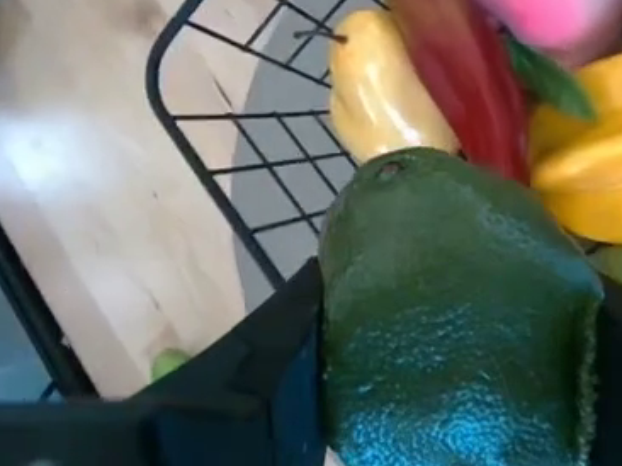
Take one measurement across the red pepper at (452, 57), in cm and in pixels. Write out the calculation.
Actual size ≈ 3.5 cm
Edges: (418, 73), (500, 36)
Size in pixels = sqrt((500 - 418)^2 + (73 - 36)^2) = 90 px
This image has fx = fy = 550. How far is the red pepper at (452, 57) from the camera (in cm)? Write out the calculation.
Distance = focal length * actual size / size in pixels = 550 * 3.5 / 90 = 21.4 cm
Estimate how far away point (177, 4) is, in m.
0.369
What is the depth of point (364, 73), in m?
0.231
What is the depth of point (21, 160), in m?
0.437
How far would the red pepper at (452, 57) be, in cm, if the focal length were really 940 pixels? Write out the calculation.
Distance = focal length * actual size / size in pixels = 940 * 3.5 / 90 = 36.6 cm
